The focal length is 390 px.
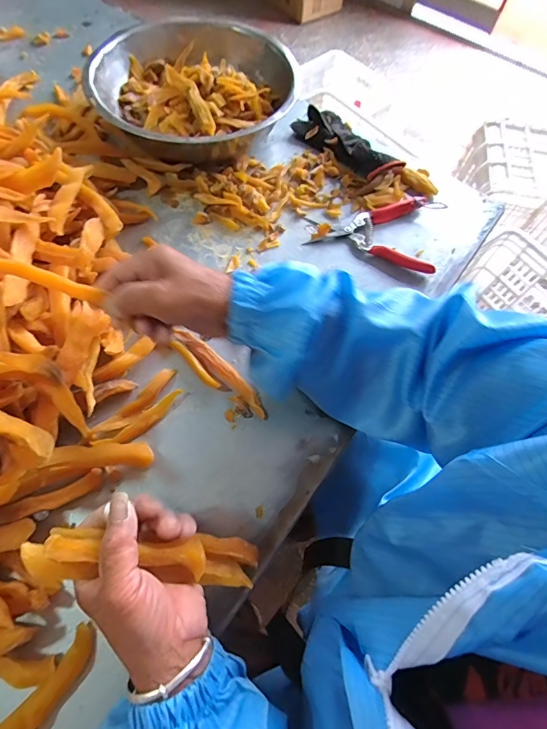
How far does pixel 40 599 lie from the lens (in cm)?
33.6

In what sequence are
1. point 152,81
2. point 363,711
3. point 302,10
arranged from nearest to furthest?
1. point 363,711
2. point 152,81
3. point 302,10

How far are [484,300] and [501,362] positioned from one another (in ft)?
2.571

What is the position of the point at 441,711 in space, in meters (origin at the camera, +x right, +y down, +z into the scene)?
(0.100, 0.206, 0.232)

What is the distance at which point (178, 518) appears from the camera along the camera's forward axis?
31.2cm

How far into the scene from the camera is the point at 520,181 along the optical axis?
94.3 cm

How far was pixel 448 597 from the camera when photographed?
21.3cm

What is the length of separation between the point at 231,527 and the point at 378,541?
14.5 centimetres

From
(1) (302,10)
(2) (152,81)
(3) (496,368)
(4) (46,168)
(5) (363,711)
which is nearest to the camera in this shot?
(5) (363,711)

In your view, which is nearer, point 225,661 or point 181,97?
point 225,661

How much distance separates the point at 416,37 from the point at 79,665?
284.0 centimetres

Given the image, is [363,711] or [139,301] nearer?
[363,711]

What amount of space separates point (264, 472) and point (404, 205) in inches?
16.87

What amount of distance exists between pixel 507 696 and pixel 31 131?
0.687 metres

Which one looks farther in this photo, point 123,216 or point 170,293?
point 123,216

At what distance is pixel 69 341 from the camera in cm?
37.6

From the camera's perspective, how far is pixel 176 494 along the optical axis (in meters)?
0.395

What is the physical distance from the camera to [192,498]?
0.395 meters

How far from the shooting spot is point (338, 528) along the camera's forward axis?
495mm

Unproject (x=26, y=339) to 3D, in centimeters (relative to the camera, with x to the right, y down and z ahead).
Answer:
(-23.1, -2.4, 36.5)

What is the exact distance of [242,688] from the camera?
293 millimetres

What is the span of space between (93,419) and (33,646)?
0.204 metres

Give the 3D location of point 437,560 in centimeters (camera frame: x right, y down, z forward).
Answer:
(11.2, 13.4, 26.8)
